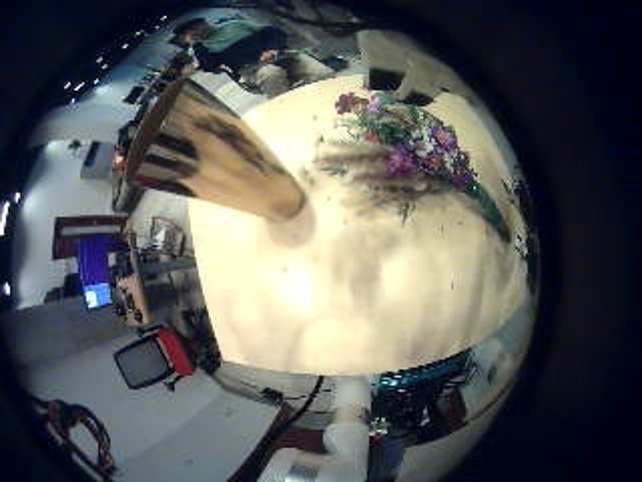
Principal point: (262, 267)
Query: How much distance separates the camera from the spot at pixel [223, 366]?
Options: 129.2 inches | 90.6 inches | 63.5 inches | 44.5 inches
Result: 63.5 inches
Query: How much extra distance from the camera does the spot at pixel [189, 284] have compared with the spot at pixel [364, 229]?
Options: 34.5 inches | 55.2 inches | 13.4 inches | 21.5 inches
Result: 55.2 inches
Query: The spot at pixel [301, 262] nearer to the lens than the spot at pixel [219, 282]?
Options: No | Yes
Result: Yes
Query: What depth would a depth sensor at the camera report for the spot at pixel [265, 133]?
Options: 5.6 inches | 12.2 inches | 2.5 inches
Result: 12.2 inches
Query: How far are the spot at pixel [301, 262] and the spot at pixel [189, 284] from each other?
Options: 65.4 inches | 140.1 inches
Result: 65.4 inches
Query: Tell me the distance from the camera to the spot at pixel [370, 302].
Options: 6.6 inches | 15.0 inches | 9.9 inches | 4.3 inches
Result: 9.9 inches
